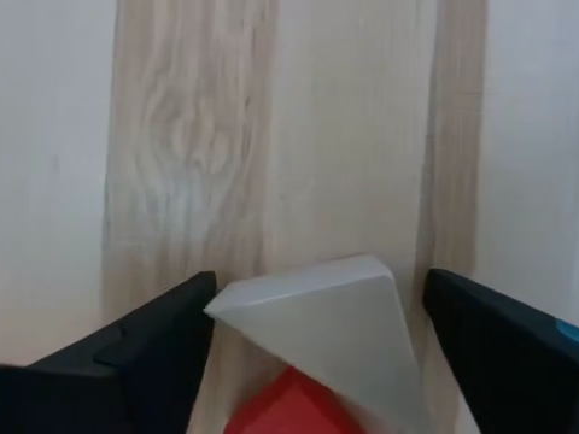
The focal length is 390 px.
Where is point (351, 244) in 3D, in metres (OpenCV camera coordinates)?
(0.017, 0.008, 0.108)

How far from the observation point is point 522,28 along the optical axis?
0.342 ft

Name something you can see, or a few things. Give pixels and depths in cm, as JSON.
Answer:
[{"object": "pale wedge-shaped block", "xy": [326, 324], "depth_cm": 8.6}, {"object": "red block", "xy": [288, 405], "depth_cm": 10.0}]

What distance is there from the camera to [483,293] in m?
0.087

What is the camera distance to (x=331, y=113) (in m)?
0.107

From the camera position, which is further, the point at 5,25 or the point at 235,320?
the point at 5,25

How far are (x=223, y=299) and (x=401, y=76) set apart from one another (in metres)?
0.075

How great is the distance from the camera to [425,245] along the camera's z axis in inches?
4.24

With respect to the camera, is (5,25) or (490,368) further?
(5,25)

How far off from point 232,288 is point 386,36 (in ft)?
0.259

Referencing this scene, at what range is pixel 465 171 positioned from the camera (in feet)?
0.349

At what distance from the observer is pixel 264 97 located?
4.23 inches

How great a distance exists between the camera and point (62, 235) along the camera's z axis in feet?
0.364

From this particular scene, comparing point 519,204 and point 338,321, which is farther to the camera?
point 519,204

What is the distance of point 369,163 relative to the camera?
10.7 centimetres

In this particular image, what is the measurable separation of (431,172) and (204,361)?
77 mm

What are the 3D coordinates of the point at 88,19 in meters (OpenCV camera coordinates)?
(-0.056, -0.055, 0.108)
